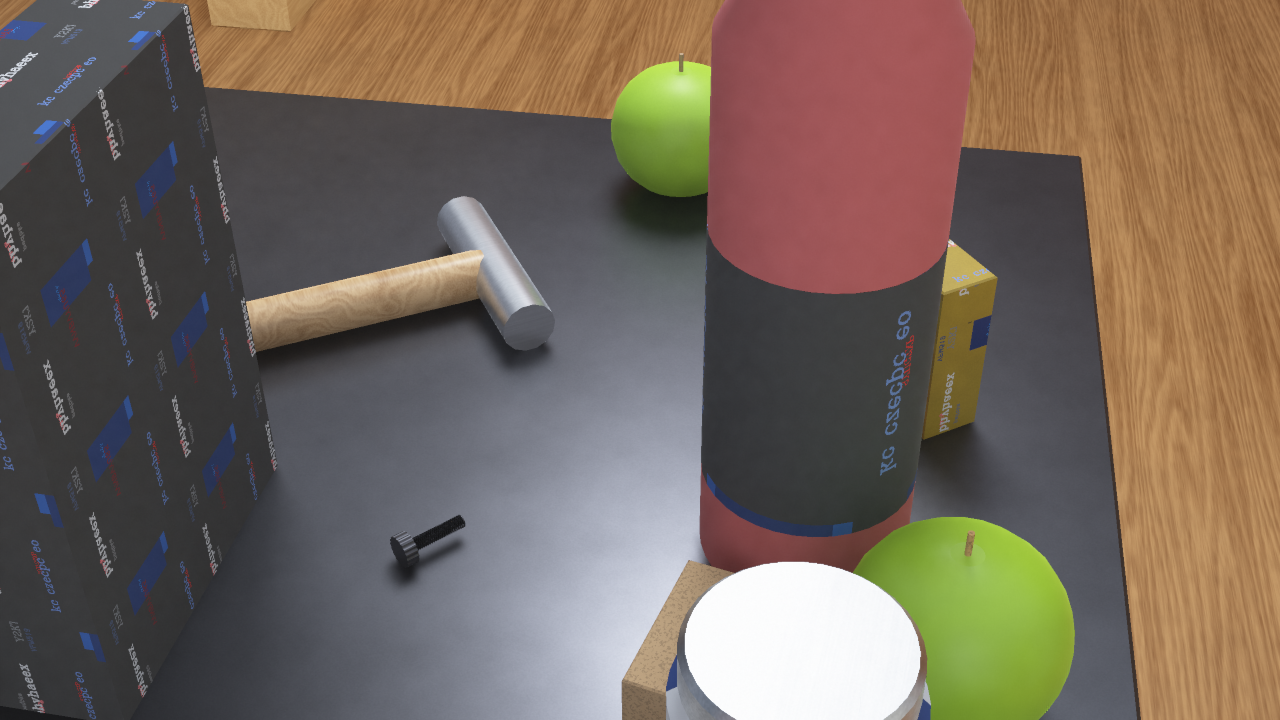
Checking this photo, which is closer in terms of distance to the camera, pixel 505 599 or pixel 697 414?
pixel 505 599

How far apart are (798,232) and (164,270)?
0.233 metres

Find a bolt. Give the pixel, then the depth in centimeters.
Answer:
(411,546), 63.8 centimeters

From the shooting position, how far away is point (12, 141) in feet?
1.578

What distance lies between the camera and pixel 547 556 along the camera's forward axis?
2.135 ft

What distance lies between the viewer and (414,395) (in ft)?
2.420

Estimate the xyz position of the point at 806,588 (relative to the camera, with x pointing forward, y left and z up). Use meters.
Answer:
(0.425, -0.046, -0.063)

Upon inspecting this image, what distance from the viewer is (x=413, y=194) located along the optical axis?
88.5cm

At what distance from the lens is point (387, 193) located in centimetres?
88.6

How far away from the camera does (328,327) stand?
2.506ft

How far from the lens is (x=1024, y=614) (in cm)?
52.8

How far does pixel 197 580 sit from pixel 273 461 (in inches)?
3.14

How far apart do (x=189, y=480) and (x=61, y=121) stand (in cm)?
17.0

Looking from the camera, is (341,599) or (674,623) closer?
(674,623)

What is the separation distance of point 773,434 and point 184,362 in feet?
0.742

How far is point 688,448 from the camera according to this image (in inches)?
27.79

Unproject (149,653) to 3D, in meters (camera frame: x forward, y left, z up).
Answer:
(0.591, 0.187, -0.112)

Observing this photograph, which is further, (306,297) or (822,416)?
(306,297)
